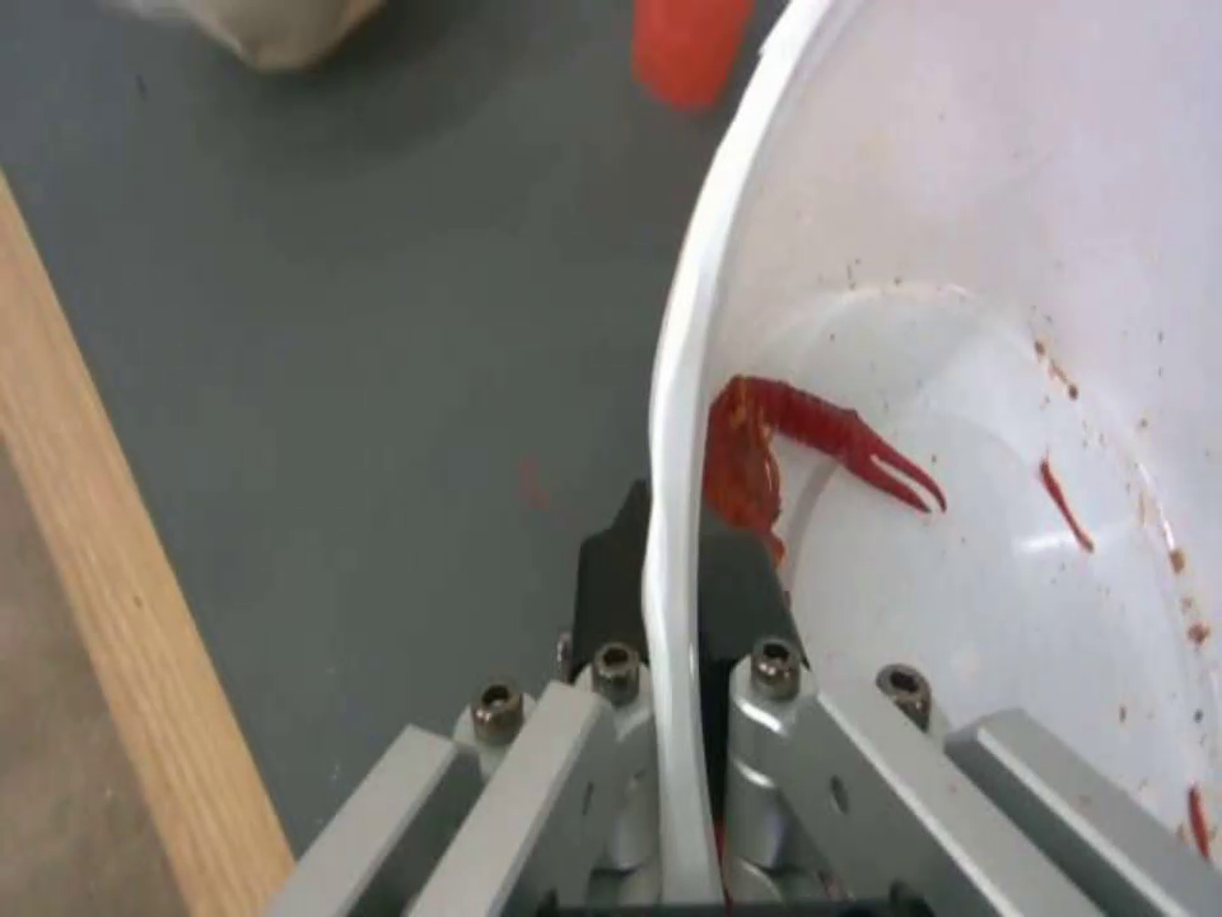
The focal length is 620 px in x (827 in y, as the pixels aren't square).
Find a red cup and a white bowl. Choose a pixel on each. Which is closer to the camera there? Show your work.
Red cup: at (685, 43), depth ~ 30.9 cm
White bowl: at (968, 383), depth ~ 18.8 cm
Comparison: 18.8 < 30.9
Closer: white bowl
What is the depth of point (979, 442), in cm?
18.9
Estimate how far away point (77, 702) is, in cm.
21.5
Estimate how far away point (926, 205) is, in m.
0.170
